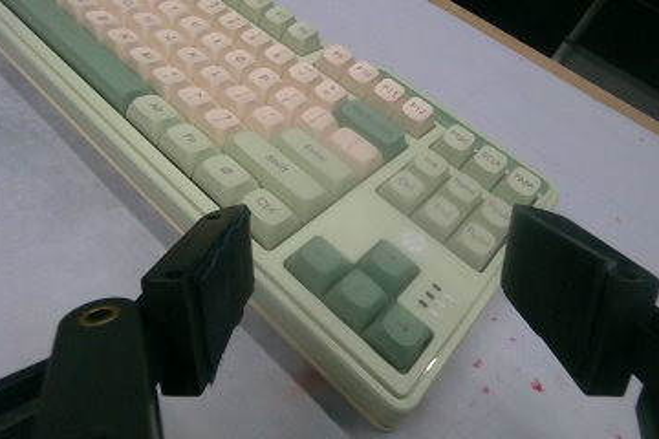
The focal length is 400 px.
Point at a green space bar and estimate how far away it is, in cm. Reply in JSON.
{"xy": [119, 86], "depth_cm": 17.5}
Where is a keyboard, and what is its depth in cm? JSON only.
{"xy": [235, 112], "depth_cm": 18.7}
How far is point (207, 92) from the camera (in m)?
0.193
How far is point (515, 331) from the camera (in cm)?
18.2
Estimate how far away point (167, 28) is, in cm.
21.5
